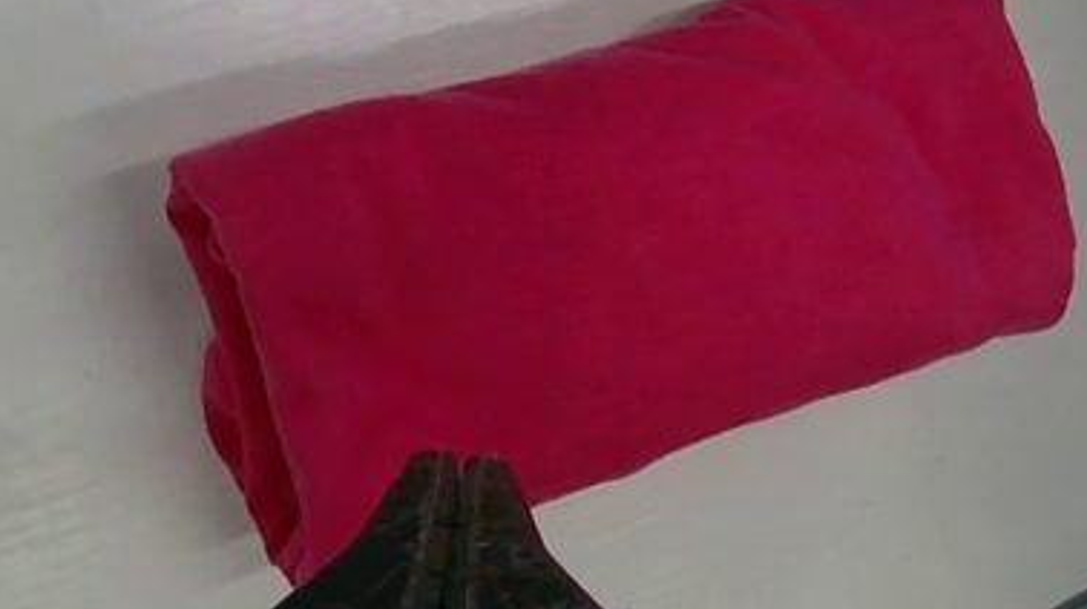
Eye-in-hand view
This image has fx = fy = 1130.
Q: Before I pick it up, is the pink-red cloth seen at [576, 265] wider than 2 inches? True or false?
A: True.
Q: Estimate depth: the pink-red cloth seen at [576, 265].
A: The camera is 23.4 centimeters from the pink-red cloth seen at [576, 265].
